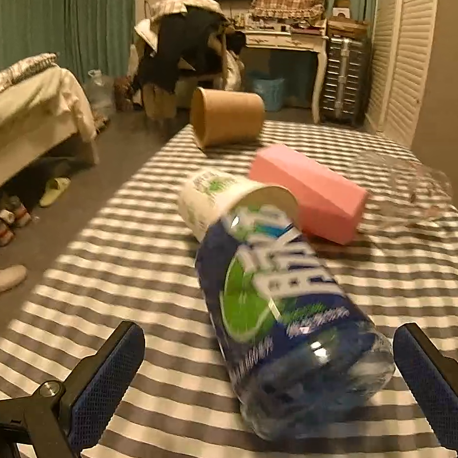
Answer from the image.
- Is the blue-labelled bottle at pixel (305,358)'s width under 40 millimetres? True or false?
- false
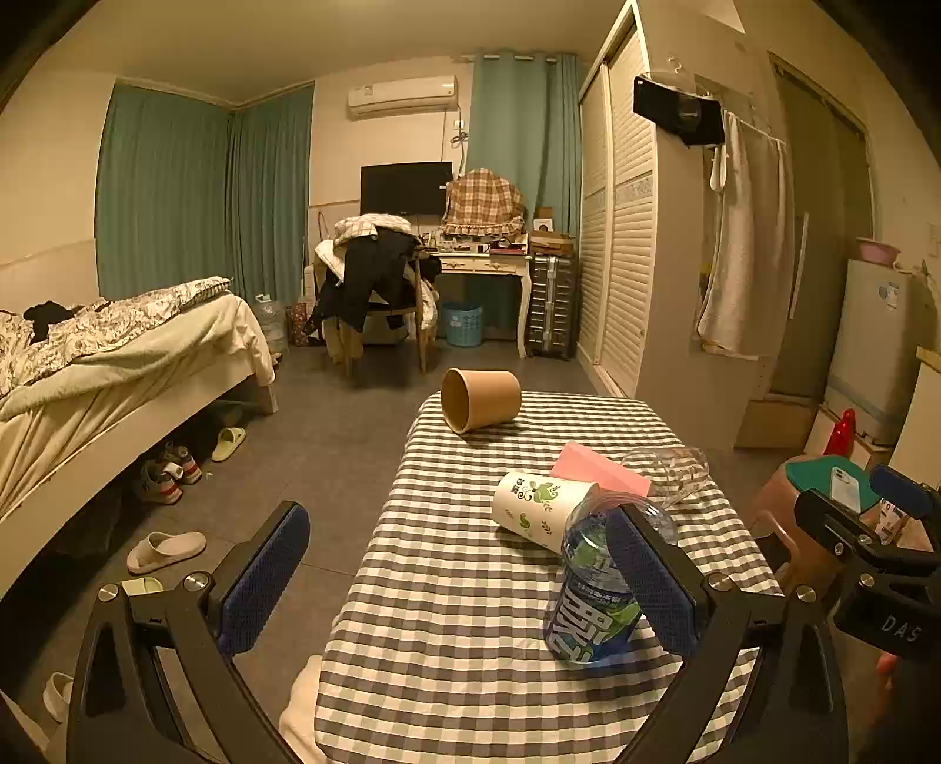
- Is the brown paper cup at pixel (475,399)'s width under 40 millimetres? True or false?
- false
